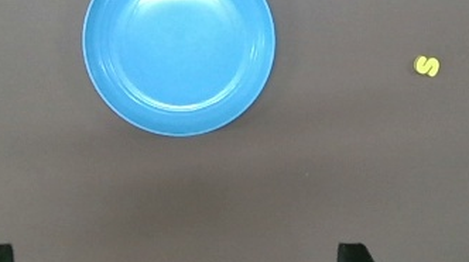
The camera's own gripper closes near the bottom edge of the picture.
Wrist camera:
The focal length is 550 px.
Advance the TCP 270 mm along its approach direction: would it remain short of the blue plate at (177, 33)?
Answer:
Yes
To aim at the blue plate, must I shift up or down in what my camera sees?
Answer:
up
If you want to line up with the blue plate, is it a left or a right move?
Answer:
left
